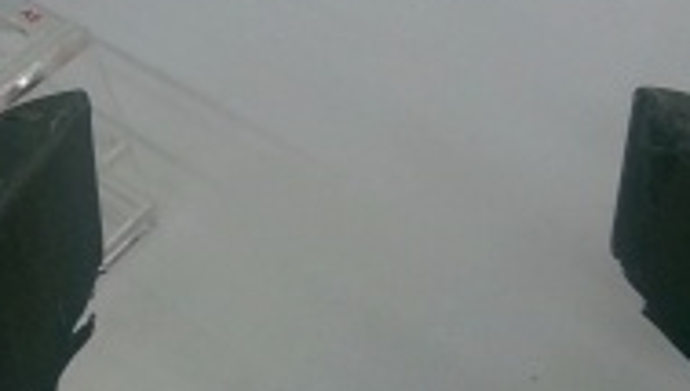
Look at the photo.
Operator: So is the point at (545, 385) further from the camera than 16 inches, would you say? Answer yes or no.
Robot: no
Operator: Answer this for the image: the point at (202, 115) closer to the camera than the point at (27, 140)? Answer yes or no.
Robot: no
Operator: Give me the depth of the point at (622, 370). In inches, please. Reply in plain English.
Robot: 7.7 inches.
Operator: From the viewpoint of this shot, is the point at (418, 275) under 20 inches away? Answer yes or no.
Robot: yes
